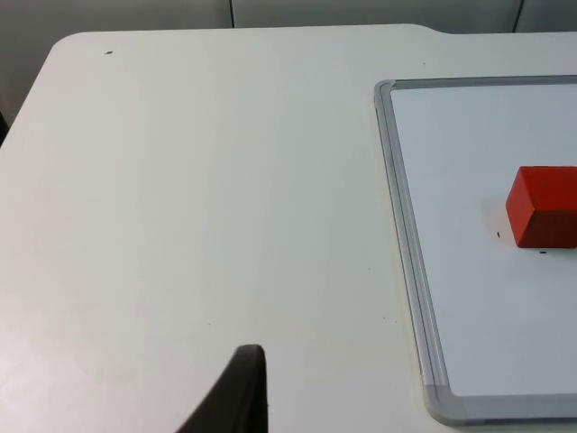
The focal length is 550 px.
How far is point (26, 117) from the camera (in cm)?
62.9
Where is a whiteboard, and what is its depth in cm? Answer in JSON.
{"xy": [501, 298], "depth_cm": 44.9}
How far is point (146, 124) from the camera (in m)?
0.62
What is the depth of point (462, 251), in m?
0.48
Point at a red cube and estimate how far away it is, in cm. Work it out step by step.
Location: (542, 202)
Opposite edges: (541, 167), (541, 247)
Apparent span = 247 − 167 = 80 px
Real span ≈ 6.8 cm
Distance from the camera = focal length × real span / apparent span = 550 × 6.8 / 80 = 46.8 cm
